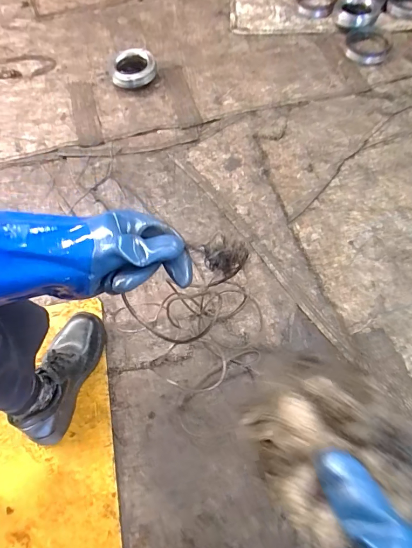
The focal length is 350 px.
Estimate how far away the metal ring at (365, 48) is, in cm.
120.9
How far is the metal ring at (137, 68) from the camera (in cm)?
119.0
